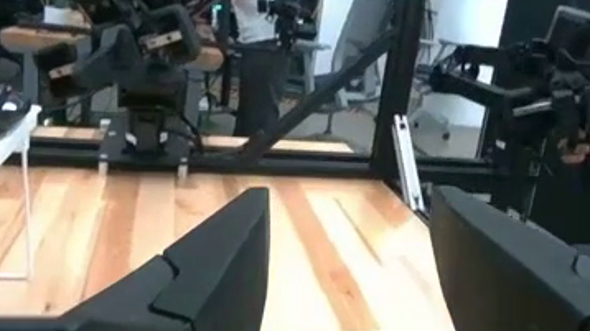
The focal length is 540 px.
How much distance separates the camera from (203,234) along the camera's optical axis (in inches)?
3.26

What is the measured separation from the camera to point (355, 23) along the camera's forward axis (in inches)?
107.84

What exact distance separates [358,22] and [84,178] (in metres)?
2.248

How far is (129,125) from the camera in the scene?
0.752 metres

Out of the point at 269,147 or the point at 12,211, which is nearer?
the point at 12,211

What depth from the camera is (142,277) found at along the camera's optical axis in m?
0.069

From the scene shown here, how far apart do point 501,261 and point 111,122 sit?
74.6cm

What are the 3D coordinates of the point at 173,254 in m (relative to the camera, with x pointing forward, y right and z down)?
(0.076, -0.017, 0.012)

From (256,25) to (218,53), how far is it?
371mm

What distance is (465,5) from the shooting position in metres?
3.613

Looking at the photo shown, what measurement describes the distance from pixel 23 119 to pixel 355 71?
476 millimetres

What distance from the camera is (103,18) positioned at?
0.576 metres

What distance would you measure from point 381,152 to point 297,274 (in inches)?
13.51

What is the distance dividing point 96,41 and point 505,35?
2587 mm

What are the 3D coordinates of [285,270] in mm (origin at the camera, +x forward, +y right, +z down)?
(547, -9, 105)

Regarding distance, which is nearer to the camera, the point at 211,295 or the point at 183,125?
the point at 211,295

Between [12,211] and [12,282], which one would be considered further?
[12,211]

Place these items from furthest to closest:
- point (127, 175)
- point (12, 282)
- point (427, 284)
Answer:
point (127, 175) → point (427, 284) → point (12, 282)

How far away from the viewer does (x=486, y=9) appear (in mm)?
3493

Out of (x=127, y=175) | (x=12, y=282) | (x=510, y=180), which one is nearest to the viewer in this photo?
(x=12, y=282)

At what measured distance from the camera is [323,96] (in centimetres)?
77.7

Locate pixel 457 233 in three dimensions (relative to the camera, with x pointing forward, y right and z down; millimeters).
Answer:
(92, 28, 11)

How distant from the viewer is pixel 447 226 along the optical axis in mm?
97
